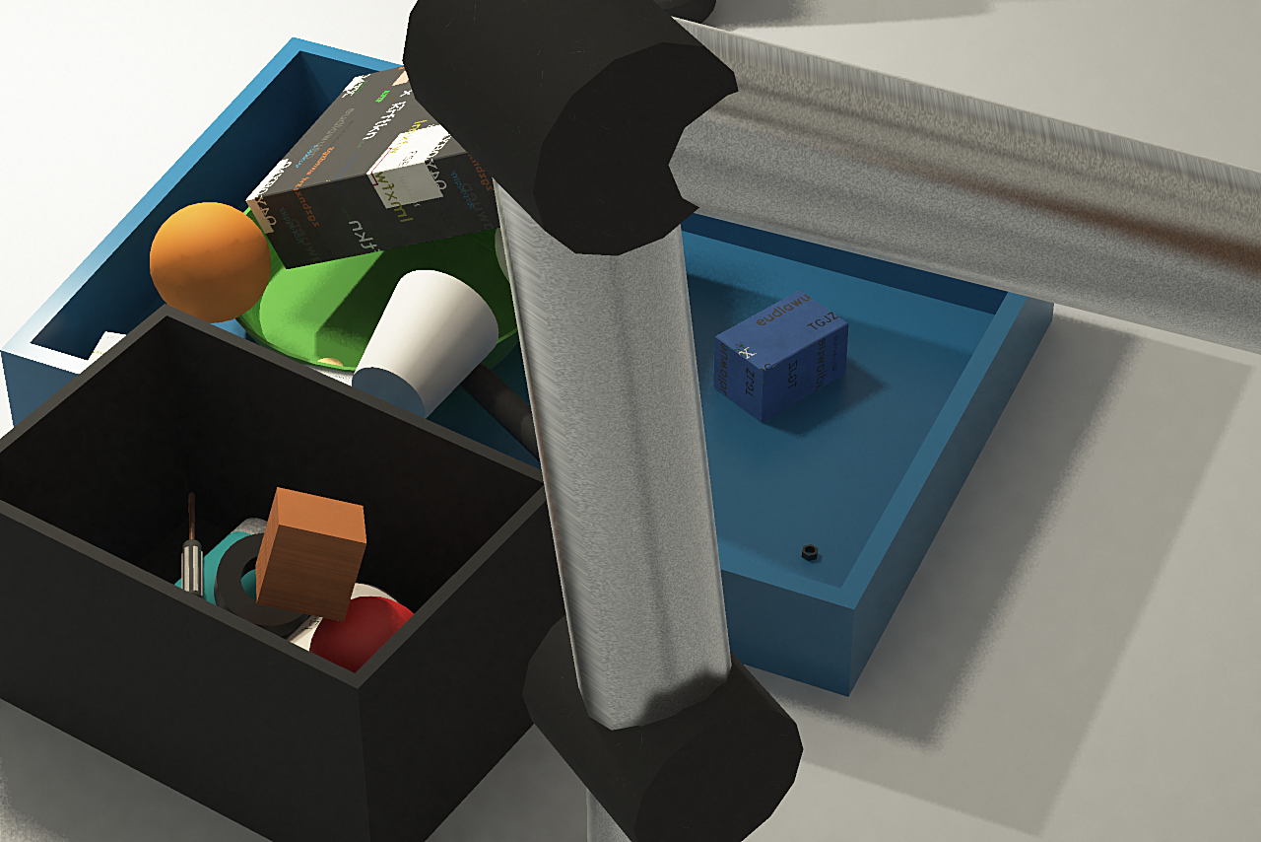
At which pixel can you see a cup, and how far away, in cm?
[426, 342], 200.1 cm

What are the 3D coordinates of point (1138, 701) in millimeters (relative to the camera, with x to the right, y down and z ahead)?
(311, 172, 1908)

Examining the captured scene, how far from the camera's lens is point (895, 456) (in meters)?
2.073

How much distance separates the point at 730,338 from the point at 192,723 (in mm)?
494

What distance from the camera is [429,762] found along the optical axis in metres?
1.789

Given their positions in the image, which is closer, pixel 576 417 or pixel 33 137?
pixel 576 417

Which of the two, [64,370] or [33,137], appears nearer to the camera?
[64,370]

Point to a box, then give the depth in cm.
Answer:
[780,355], 208.1 cm

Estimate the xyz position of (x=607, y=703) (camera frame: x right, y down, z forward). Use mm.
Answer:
(-12, 142, 1564)

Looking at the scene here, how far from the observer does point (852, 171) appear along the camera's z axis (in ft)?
4.316

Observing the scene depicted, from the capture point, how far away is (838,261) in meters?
2.216

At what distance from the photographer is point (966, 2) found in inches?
98.06

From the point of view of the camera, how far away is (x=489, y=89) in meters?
1.289

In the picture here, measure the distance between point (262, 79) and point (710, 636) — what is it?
2.862 ft

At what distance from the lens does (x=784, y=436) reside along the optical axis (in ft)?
6.854

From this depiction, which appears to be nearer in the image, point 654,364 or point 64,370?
point 654,364

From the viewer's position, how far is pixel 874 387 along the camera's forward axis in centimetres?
212.7

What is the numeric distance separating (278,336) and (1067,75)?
669mm

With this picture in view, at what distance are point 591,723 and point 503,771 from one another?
11.28 inches
